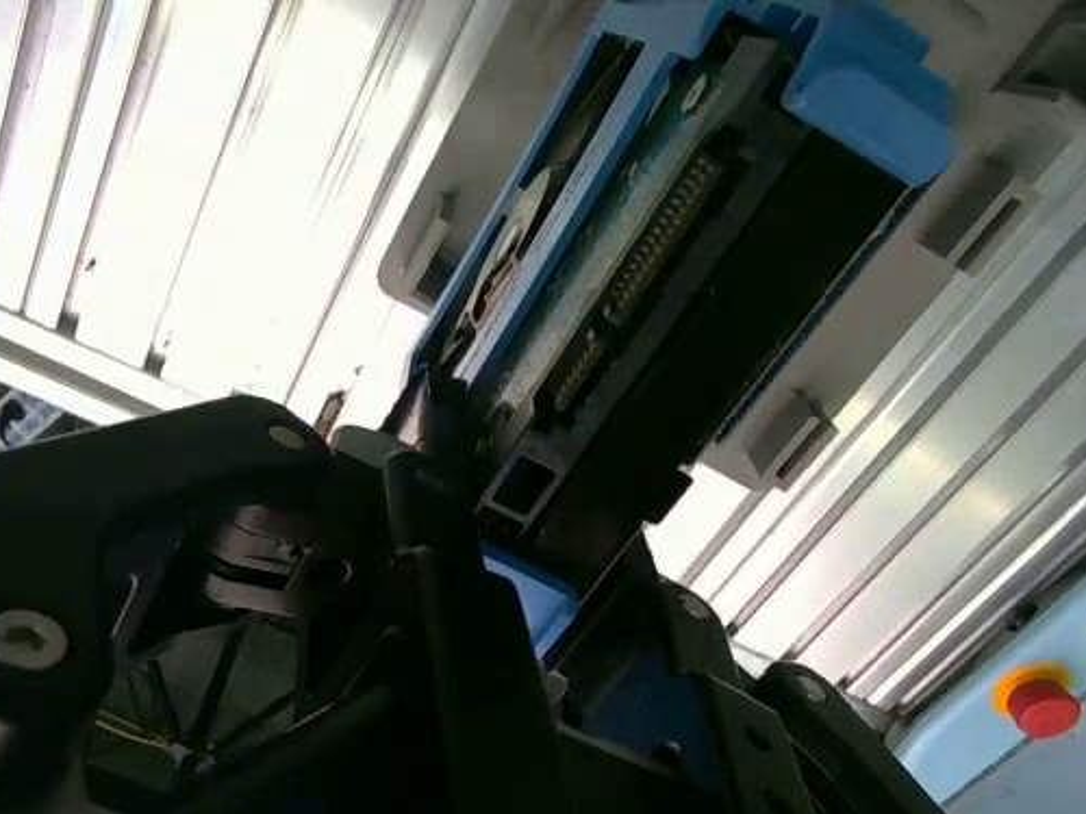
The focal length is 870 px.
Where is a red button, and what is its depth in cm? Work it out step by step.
Pixel: (1041, 706)
Edge pixels: (1021, 730), (1063, 688)
Size in the image = sqrt((1063 - 1021)^2 + (730 - 688)^2) = 59 px
Real size: about 2.8 cm
Depth = focal length * real size / size in the image = 870 * 2.8 / 59 = 41.3 cm
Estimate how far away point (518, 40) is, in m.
0.311
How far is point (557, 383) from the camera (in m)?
0.120
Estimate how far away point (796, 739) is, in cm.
11.3
